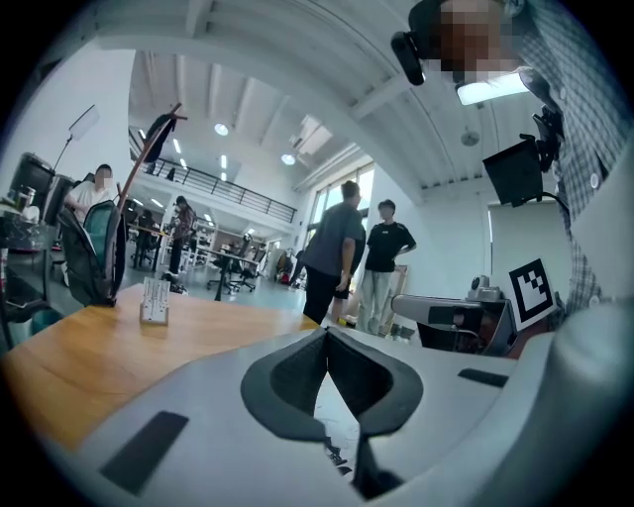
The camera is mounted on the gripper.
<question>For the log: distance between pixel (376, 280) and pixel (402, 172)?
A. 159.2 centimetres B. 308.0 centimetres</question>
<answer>A</answer>
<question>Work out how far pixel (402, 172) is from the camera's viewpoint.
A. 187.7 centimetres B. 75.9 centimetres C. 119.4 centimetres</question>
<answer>A</answer>
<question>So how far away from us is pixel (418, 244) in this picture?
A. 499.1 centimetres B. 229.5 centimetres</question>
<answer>B</answer>
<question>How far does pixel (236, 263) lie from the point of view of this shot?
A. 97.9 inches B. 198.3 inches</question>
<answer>A</answer>
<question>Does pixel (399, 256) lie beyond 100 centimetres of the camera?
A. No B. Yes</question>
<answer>B</answer>
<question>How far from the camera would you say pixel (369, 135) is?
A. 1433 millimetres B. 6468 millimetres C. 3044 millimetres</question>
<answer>A</answer>
